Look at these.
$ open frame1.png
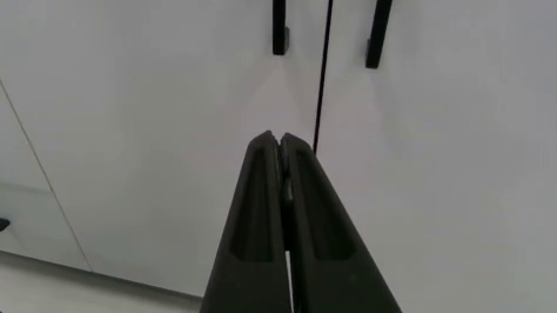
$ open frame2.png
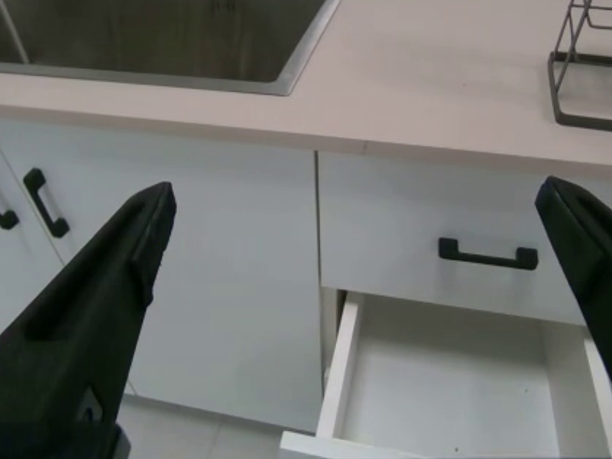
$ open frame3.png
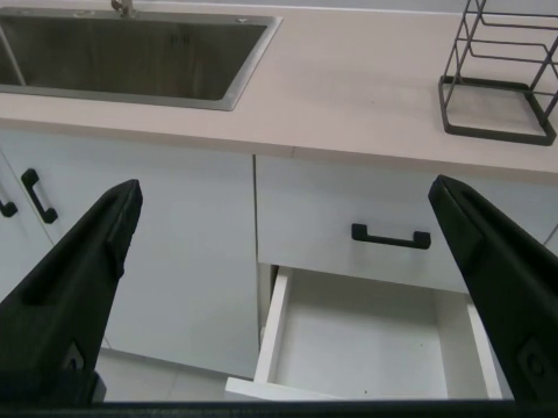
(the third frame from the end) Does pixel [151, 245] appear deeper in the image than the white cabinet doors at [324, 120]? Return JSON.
{"estimate": true}
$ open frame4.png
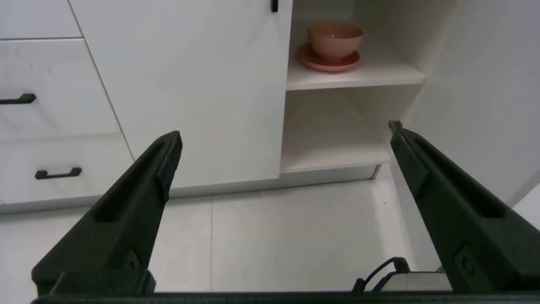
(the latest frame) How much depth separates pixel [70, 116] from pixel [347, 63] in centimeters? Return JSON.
{"estimate_cm": 10.7}
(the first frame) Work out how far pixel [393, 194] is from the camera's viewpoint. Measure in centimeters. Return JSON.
{"estimate_cm": 41.0}
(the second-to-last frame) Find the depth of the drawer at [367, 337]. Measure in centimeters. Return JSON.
{"estimate_cm": 70.6}
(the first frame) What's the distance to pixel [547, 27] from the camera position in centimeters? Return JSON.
{"estimate_cm": 29.0}
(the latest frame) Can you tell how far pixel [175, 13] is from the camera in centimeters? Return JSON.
{"estimate_cm": 49.5}
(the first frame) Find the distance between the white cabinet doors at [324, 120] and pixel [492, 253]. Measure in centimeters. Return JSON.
{"estimate_cm": 24.4}
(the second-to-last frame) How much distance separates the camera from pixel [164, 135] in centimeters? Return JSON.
{"estimate_cm": 45.6}
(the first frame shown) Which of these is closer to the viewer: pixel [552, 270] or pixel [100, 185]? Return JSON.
{"estimate": "pixel [552, 270]"}
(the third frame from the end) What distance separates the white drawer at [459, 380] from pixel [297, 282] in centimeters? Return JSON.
{"estimate_cm": 29.2}
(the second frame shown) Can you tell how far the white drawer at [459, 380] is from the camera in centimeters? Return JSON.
{"estimate_cm": 69.4}
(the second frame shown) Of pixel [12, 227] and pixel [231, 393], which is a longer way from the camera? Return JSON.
{"estimate": "pixel [231, 393]"}
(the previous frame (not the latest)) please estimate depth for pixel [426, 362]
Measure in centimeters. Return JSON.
{"estimate_cm": 67.8}
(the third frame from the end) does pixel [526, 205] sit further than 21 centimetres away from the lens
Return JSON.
{"estimate": true}
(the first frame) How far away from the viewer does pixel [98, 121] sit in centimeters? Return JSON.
{"estimate_cm": 43.6}
